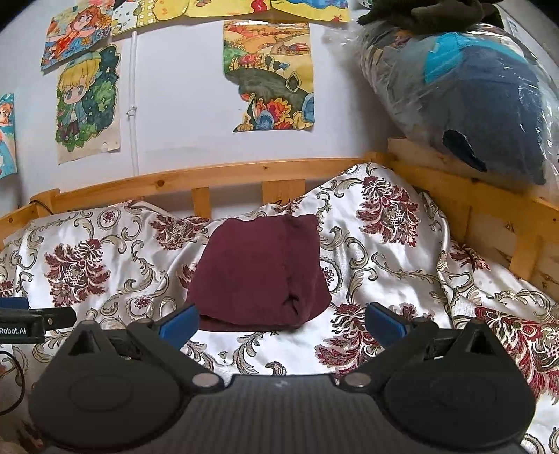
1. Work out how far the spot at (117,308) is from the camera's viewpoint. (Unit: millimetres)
382 mm
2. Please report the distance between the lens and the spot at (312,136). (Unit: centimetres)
73 cm
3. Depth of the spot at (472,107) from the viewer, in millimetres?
293 mm
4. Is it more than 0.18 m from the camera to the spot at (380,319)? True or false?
False
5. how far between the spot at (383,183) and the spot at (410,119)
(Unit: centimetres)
17 cm
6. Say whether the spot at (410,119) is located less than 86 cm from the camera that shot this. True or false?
True
